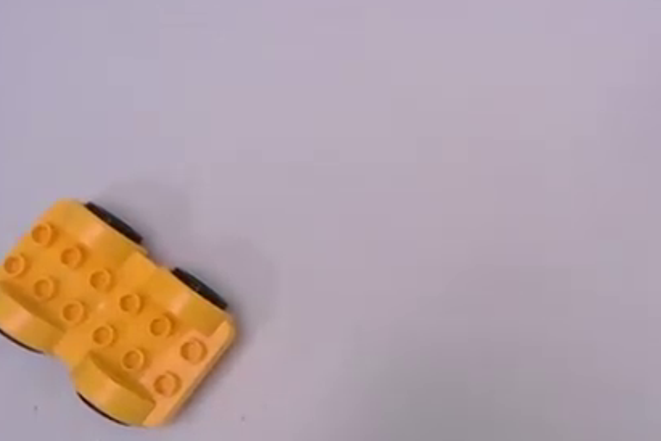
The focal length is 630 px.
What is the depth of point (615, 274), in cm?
27.8
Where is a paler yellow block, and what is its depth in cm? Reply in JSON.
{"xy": [79, 295], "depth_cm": 25.2}
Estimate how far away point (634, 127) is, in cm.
29.4
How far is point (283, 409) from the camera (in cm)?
26.3
